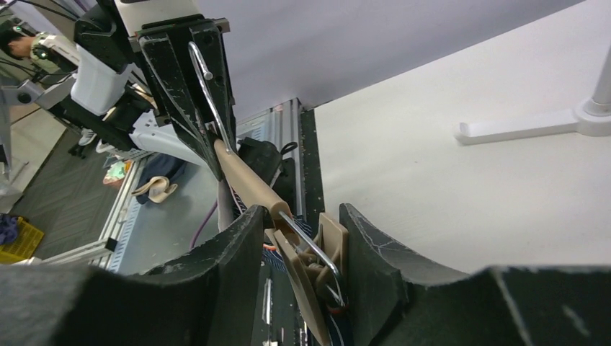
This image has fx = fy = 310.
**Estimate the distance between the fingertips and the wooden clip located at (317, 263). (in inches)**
1.0

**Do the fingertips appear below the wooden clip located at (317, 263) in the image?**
no

